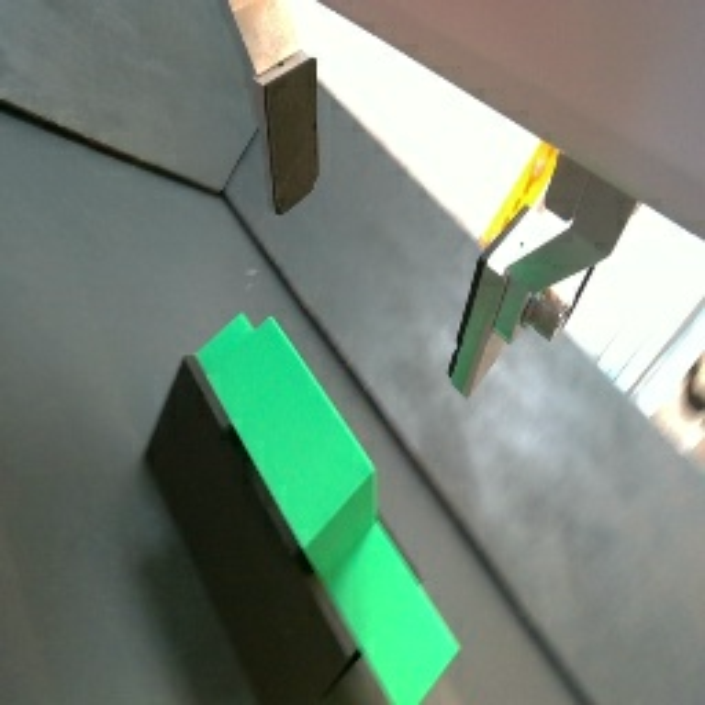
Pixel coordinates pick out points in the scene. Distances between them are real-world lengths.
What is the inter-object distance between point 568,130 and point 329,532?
0.113 m

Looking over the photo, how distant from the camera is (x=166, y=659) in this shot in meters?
0.161

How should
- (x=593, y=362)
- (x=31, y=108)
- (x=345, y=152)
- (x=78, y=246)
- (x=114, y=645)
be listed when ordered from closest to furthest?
(x=114, y=645) → (x=78, y=246) → (x=31, y=108) → (x=593, y=362) → (x=345, y=152)

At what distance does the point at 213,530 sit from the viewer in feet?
0.611

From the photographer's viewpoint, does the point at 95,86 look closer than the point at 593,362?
Yes

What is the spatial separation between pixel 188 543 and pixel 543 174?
1.566 feet

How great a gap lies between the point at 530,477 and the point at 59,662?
34.9 cm

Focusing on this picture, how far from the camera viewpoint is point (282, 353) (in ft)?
0.523

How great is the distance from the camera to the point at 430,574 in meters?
0.301

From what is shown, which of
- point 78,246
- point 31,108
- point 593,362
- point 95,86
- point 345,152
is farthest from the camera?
point 345,152

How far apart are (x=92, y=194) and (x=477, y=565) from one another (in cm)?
38.2

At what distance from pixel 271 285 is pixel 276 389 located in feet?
1.001

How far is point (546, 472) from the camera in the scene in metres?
0.379

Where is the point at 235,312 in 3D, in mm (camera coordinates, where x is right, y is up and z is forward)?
(-92, 27, 365)

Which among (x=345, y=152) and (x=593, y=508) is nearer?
(x=593, y=508)

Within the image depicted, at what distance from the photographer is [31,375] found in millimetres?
202

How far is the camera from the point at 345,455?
14.4 centimetres

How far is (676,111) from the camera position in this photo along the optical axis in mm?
55

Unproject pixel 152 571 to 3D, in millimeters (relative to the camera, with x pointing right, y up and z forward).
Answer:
(-80, -68, 179)

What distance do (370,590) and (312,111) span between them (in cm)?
14.2

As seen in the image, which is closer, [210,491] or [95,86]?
[210,491]

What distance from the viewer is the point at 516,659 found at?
0.986ft

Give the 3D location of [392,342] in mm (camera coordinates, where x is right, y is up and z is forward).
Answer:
(48, 10, 433)
